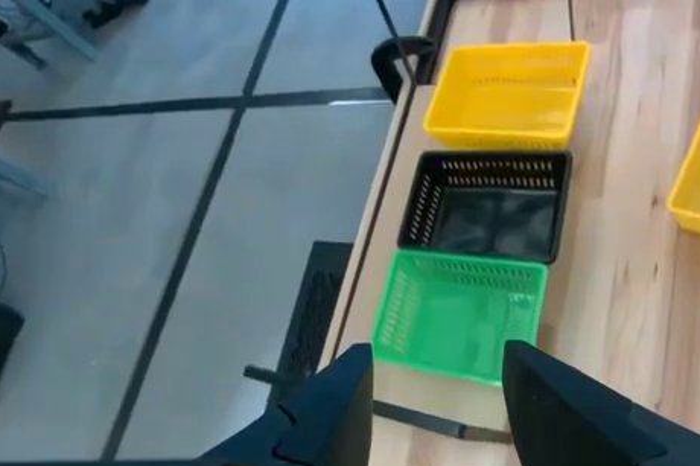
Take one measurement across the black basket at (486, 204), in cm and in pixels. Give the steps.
Physical size: about 15.7 cm
Edges: (412, 191), (563, 208)
Size in the image = sqrt((563 - 412)^2 + (208 - 191)^2) = 152 px
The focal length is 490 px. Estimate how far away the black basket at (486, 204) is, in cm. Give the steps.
Depth = focal length * physical size / size in the image = 490 * 15.7 / 152 = 50.6 cm
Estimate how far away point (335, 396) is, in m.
0.078
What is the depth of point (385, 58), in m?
0.705
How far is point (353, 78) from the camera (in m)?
1.986
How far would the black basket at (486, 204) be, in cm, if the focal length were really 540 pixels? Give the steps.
Depth = focal length * physical size / size in the image = 540 * 15.7 / 152 = 55.8 cm
